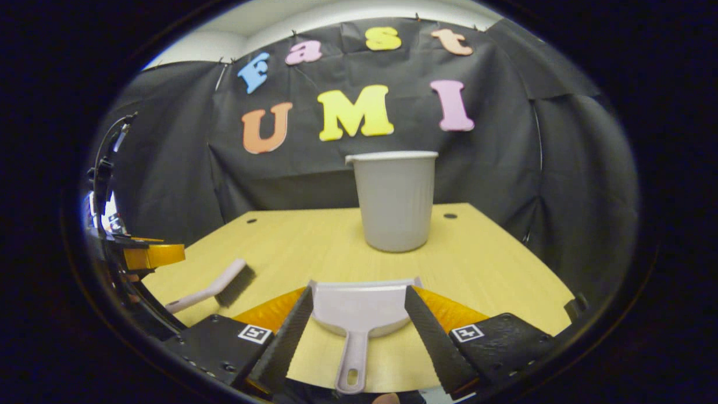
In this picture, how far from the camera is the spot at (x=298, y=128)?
about 78 centimetres

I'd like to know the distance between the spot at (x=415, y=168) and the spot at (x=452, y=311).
about 31 centimetres

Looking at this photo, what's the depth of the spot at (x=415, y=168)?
about 35 centimetres

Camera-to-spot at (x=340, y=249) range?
about 47 centimetres

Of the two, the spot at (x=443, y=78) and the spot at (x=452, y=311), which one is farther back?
the spot at (x=443, y=78)

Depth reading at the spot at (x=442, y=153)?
about 71 centimetres

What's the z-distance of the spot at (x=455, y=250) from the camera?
about 39 centimetres

